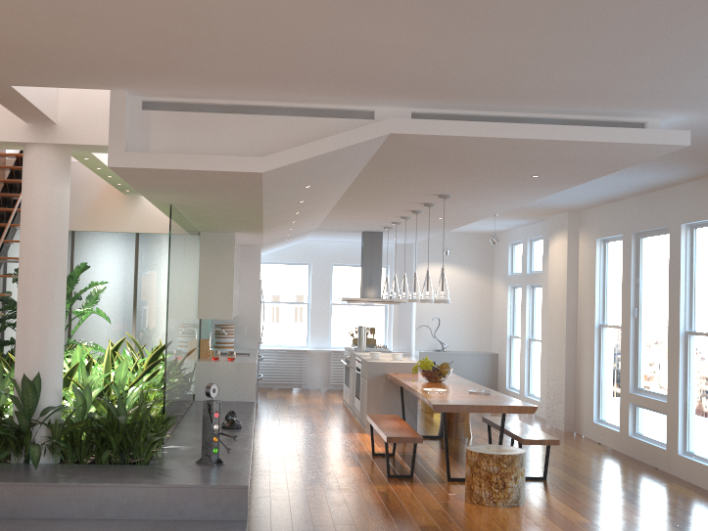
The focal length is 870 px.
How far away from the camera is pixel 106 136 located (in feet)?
19.7

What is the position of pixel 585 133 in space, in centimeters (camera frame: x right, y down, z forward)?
(136, -78, 518)

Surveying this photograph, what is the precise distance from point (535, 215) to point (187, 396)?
521cm

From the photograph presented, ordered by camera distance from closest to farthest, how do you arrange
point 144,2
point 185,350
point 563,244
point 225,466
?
point 144,2 → point 225,466 → point 185,350 → point 563,244

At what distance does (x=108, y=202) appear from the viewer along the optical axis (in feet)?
33.4

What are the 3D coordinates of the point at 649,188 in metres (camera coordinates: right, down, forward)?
(2.86, -0.75, 8.50)

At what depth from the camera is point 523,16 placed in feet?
11.5

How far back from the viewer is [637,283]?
30.2 ft

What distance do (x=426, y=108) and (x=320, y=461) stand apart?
4220 millimetres

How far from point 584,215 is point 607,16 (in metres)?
7.36

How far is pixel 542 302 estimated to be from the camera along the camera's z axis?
12064 mm

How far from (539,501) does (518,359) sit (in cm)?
660

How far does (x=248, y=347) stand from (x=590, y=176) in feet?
22.1

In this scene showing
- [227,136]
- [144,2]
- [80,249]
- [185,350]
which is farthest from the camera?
[80,249]

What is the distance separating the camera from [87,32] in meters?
3.83

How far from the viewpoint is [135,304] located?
33.6 feet

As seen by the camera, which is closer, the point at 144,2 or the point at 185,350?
the point at 144,2

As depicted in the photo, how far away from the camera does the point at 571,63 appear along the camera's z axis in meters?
4.17

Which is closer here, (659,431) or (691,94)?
(691,94)

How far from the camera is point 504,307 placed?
45.8 ft

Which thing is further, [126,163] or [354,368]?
[354,368]

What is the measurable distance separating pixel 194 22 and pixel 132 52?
613 millimetres

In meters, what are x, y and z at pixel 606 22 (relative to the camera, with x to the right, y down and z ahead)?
(1.02, -0.99, 3.56)
